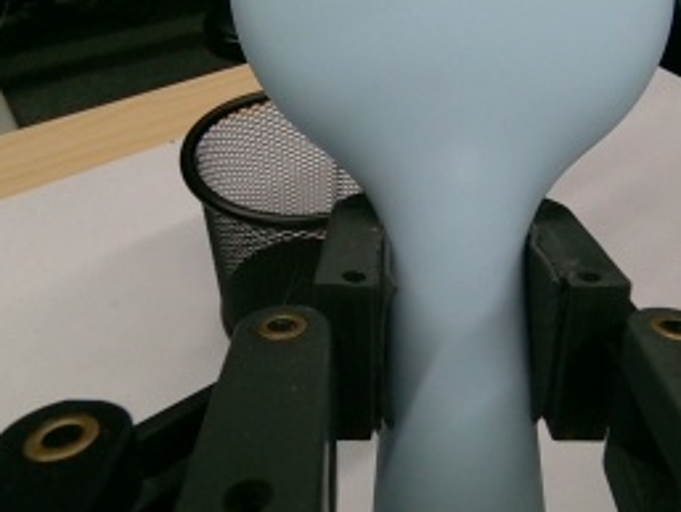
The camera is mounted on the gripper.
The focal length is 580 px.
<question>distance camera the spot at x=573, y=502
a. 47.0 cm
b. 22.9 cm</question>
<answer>b</answer>
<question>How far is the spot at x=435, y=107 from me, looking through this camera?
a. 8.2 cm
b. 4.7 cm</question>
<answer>a</answer>
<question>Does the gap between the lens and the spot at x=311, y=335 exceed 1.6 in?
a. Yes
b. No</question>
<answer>a</answer>
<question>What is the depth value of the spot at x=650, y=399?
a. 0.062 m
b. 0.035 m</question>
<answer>a</answer>
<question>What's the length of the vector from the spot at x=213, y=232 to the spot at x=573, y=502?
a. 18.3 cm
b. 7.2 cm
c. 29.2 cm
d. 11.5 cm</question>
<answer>a</answer>
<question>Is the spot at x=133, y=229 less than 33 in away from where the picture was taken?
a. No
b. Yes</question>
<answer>b</answer>
